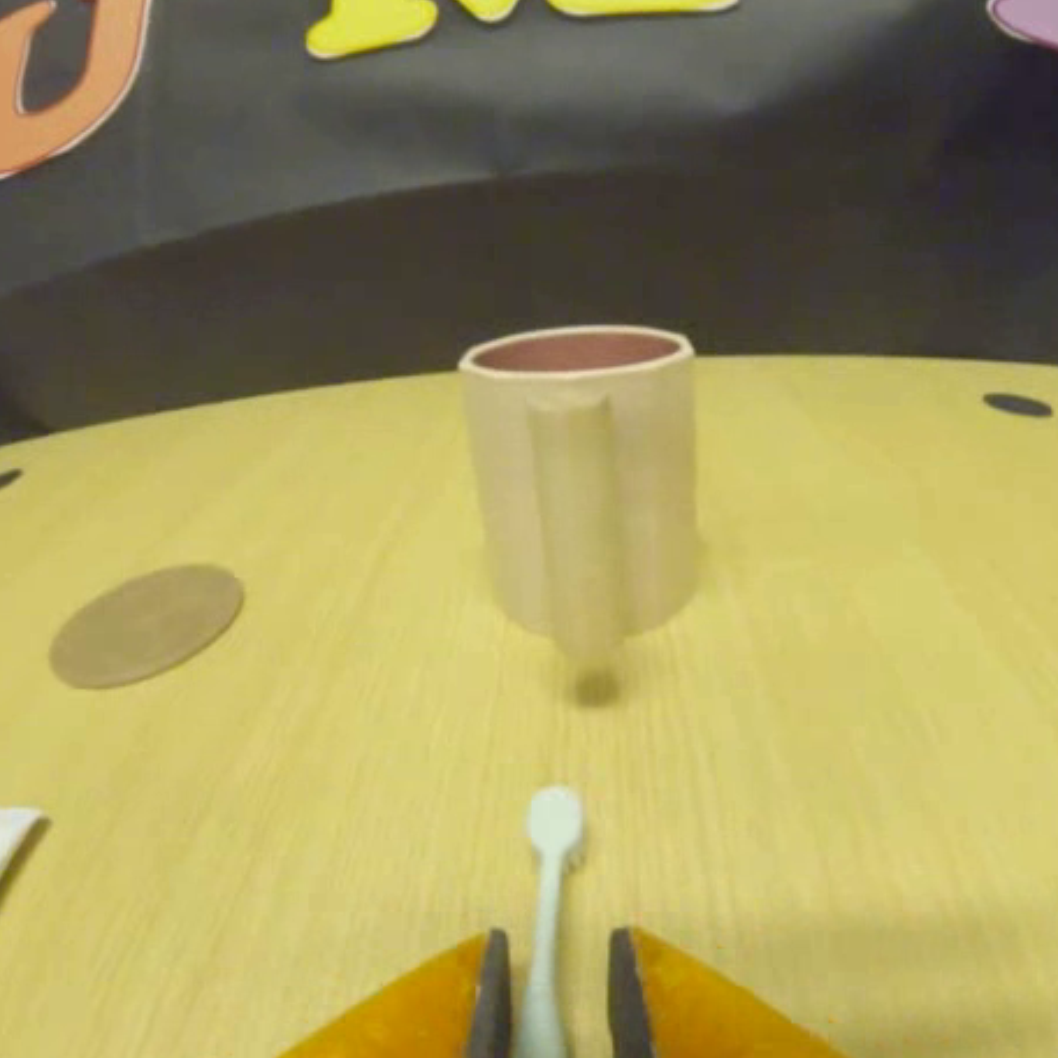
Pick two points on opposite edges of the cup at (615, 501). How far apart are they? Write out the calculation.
True span ≈ 7.0 cm
Opposite edges: (483, 520), (696, 491)
Span in the image = √((696 − 483)² + (520 − 491)²) = 215 px
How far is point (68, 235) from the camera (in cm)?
48.9
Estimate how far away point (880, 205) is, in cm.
46.9
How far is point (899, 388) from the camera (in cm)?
50.2
